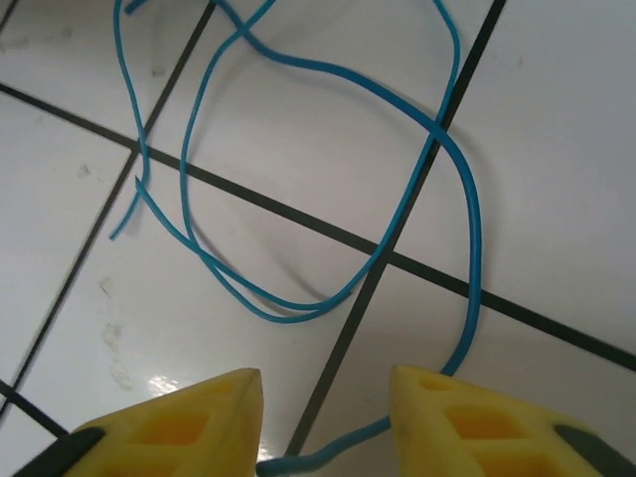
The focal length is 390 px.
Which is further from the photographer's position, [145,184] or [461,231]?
[145,184]

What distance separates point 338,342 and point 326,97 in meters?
0.08

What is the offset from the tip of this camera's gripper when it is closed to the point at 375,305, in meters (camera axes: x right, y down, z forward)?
(0.015, -0.016, 0.022)

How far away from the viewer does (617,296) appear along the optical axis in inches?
3.97

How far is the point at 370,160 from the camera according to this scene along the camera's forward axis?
123 millimetres

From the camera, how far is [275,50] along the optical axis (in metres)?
0.14

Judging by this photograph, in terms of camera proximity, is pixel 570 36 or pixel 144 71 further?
pixel 144 71

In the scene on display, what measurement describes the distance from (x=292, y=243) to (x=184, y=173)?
49 millimetres

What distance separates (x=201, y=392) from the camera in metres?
0.08

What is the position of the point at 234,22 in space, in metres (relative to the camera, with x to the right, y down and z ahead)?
(-0.031, -0.082, 0.146)

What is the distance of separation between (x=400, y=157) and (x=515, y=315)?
0.184ft

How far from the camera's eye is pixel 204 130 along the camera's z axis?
0.14 metres

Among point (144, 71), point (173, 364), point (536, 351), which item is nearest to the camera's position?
point (536, 351)

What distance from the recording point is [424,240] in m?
0.12

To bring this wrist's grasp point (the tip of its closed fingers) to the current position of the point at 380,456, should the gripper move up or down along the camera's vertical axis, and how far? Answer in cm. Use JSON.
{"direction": "down", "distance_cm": 2.4}

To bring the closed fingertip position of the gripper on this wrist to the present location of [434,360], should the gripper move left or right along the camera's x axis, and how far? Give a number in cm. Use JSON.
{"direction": "right", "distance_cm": 3.0}

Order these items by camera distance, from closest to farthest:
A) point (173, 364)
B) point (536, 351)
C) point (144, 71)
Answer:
point (536, 351)
point (173, 364)
point (144, 71)

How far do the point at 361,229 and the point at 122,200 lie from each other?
89 mm

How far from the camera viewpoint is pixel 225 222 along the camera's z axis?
0.13m

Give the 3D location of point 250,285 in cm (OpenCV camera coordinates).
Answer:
(-2.1, 1.4, 12.5)

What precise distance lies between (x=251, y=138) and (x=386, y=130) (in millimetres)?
46

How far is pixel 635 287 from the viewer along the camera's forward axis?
0.10 meters

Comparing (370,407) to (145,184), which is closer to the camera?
(370,407)

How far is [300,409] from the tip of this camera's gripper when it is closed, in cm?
2.7

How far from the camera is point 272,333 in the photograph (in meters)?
0.12

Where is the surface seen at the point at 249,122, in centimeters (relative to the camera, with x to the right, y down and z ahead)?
(-2.4, -4.2, 13.6)

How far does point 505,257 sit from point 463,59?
6.4 centimetres
